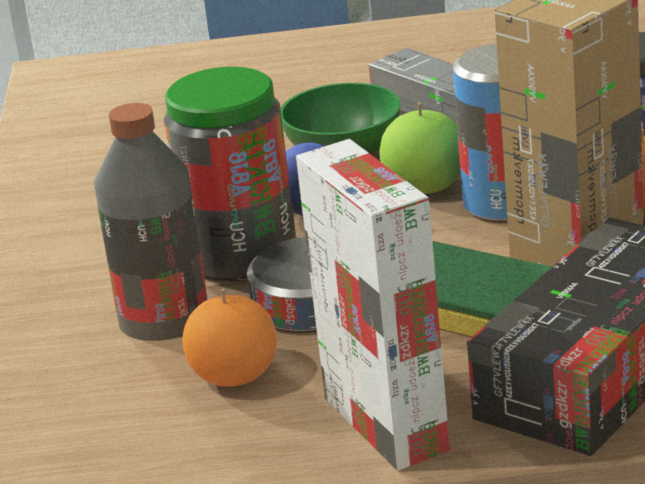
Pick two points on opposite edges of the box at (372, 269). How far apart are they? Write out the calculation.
Actual span ~ 20.1 cm
Edges: (358, 145), (397, 470)
Span in pixels = sqrt((397 - 358)**2 + (470 - 145)**2) = 327 px
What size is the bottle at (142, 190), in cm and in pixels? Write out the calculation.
Actual span ~ 16.9 cm
Edges: (128, 103), (167, 339)
Span in pixels = sqrt((167 - 128)**2 + (339 - 103)**2) = 239 px
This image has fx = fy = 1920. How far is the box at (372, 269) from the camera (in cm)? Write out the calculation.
Depth = focal length * actual span / span in pixels = 1920 * 20.1 / 327 = 118.0 cm
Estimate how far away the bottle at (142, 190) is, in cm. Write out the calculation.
Depth = focal length * actual span / span in pixels = 1920 * 16.9 / 239 = 135.8 cm
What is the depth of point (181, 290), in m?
1.338
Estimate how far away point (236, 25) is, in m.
3.878
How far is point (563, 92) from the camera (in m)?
1.286
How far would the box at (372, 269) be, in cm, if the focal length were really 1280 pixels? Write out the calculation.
Depth = focal length * actual span / span in pixels = 1280 * 20.1 / 327 = 78.7 cm
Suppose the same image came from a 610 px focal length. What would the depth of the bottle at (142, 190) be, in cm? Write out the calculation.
Depth = focal length * actual span / span in pixels = 610 * 16.9 / 239 = 43.1 cm
